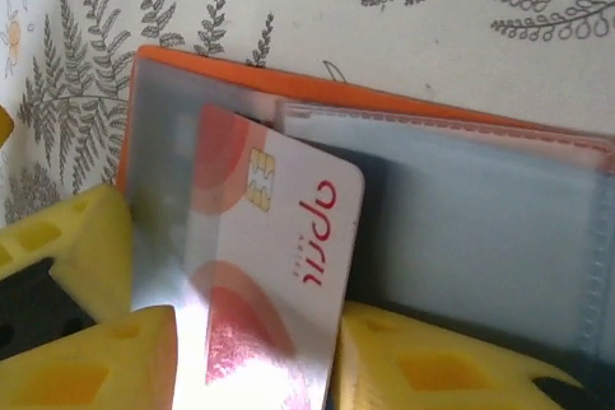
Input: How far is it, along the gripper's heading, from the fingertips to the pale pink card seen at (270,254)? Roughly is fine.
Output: 1cm or so.
